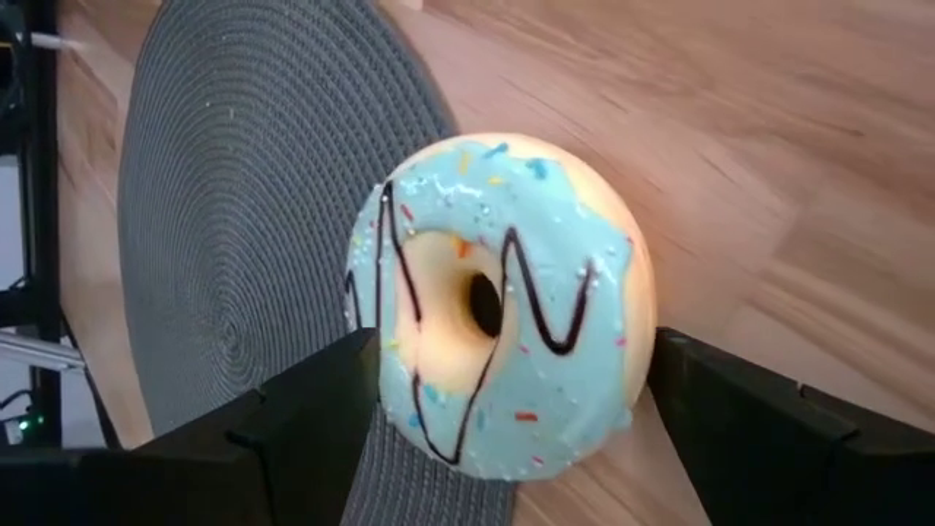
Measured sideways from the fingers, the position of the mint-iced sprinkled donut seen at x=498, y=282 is 0.6cm to the left.
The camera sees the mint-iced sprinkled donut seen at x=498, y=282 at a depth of 10.2cm.
